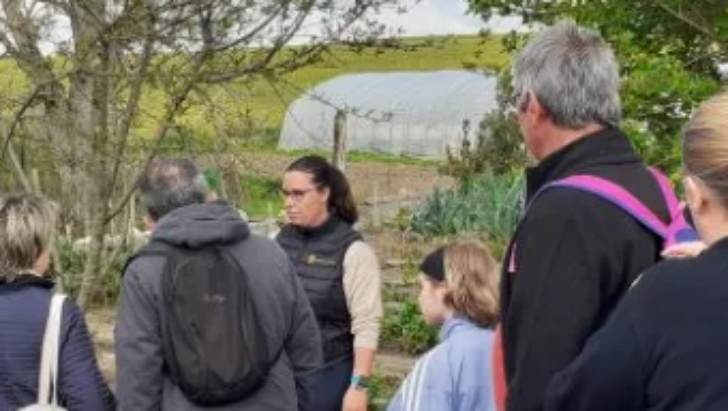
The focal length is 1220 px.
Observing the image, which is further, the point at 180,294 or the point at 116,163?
the point at 116,163

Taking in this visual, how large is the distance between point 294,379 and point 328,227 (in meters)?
1.20

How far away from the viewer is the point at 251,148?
643 centimetres

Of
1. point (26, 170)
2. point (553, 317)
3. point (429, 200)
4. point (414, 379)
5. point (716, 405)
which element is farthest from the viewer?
point (429, 200)

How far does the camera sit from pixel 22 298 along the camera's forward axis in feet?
11.3

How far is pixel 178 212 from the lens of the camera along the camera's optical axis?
3.53m

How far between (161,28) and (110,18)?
341 millimetres

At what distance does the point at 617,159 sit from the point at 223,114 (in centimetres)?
346

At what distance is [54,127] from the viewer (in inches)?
229

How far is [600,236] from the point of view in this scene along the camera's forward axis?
2584 mm

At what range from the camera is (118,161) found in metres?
5.38

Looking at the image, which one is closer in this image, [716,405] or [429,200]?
[716,405]

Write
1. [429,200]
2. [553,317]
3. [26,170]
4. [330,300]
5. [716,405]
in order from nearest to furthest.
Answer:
[716,405] → [553,317] → [330,300] → [26,170] → [429,200]

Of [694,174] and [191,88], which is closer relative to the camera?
[694,174]

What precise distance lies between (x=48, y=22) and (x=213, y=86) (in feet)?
2.67

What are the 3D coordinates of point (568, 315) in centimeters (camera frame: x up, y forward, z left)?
(-23, 254, -42)

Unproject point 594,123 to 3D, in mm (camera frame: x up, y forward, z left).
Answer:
(183, 2782, -514)

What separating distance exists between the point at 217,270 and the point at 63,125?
2.57 m

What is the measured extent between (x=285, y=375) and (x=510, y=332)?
1179mm

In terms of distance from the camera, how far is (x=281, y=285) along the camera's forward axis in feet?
11.9

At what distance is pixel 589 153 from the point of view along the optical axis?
2732mm

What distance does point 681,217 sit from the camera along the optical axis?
2765mm

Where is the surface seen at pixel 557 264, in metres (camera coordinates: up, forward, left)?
(-0.12, 2.57, -0.40)
